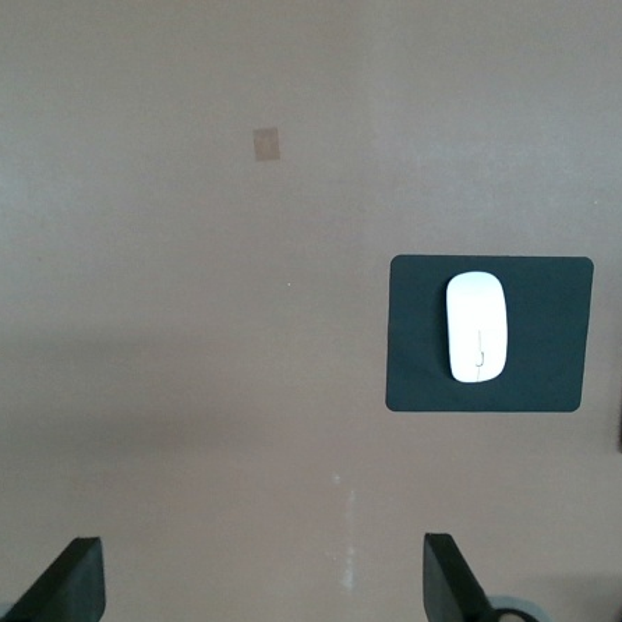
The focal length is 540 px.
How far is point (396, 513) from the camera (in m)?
0.59
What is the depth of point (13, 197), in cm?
52.5
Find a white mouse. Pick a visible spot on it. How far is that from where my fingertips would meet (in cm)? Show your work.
Where the fingertips would meet: pixel (266, 545), depth: about 16.4 cm
White mouse: pixel (477, 306), depth: about 53.2 cm
Ahead = object depth - fingertip depth = 53.2 - 16.4 = 36.8 cm
Right of the fingertips: about 18.5 cm
Down from the fingertips: about -9.6 cm
Distance = sqrt(ahead^2 + right^2 + down^2) = sqrt(36.8^2 + 18.5^2 + (-9.6)^2) = 42.3 cm
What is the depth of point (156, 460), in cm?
57.3
